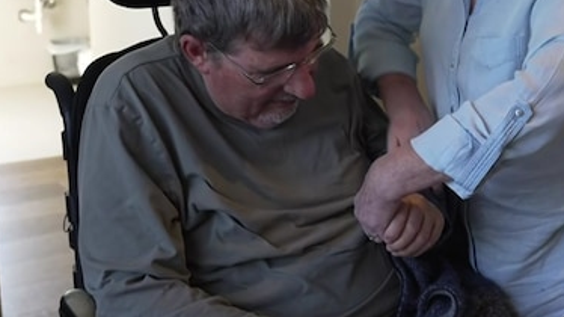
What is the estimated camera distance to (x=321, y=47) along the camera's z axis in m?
1.21

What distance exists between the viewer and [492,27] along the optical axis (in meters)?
1.18

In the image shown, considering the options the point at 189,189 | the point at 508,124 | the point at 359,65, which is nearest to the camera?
the point at 508,124

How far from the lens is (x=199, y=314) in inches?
44.9

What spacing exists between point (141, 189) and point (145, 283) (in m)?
0.12

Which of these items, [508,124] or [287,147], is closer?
[508,124]

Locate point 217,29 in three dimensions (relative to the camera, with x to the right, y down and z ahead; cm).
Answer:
(-8, -17, 114)

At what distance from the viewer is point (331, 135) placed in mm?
1331

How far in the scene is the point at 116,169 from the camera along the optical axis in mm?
1156

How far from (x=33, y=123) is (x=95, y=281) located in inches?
167

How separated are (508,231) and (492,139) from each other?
277mm

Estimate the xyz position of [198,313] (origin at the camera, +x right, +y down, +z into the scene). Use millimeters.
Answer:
(-102, 190, 1140)

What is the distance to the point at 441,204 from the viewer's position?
131cm

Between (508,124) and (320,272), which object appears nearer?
(508,124)

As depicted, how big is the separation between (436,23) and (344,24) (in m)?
1.29

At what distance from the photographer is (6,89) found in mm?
6172

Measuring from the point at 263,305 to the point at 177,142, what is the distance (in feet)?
0.81

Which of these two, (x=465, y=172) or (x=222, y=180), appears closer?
(x=465, y=172)

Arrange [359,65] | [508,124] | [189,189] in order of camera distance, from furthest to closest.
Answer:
[359,65] → [189,189] → [508,124]

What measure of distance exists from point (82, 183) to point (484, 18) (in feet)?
1.89

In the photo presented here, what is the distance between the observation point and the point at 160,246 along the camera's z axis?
3.79 ft

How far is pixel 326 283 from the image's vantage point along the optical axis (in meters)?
1.25

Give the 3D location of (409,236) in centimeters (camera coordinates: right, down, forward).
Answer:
(17, 10, 121)
